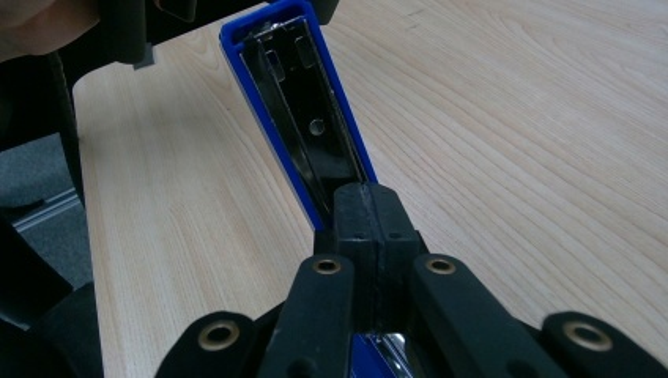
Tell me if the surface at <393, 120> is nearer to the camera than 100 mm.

No

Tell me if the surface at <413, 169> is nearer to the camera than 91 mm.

No

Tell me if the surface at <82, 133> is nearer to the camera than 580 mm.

Yes

